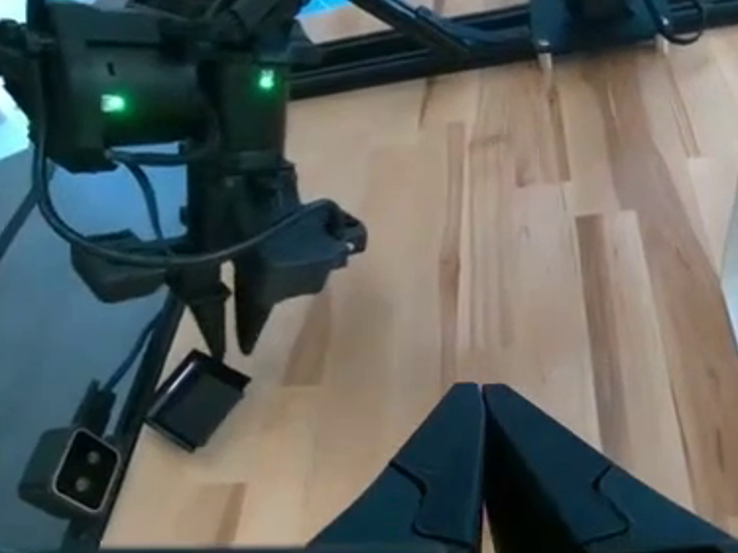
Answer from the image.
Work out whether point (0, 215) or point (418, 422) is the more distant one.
Point (0, 215), I'd say.
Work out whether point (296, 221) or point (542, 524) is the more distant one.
Point (296, 221), I'd say.
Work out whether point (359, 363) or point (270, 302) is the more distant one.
Point (359, 363), I'd say.
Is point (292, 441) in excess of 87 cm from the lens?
no
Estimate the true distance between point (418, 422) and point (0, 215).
~251.3 cm
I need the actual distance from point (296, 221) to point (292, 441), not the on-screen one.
That's roughly 14.6 cm.
